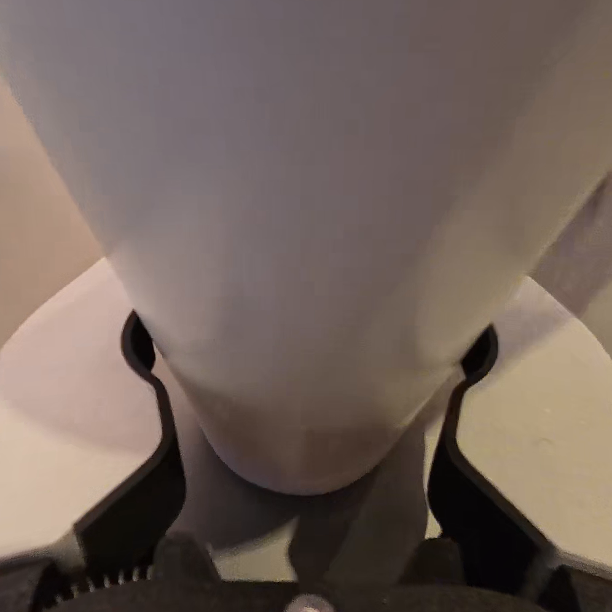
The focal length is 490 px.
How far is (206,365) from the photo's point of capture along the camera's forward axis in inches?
3.29

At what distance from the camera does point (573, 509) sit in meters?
0.066

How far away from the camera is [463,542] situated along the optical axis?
0.074m

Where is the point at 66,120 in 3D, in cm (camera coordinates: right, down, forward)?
(-2.3, -1.8, 4.8)

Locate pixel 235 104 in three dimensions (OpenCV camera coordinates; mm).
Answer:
(-6, -17, 40)

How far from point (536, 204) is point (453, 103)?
2.0 centimetres

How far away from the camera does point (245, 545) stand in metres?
0.157

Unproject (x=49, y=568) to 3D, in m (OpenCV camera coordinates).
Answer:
(-0.030, 0.031, 0.061)

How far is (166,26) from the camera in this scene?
35mm

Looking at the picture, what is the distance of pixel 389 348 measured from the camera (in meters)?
0.072

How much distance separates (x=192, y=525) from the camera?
0.159 metres

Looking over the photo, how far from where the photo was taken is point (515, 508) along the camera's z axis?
66 mm

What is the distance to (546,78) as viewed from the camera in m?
0.038
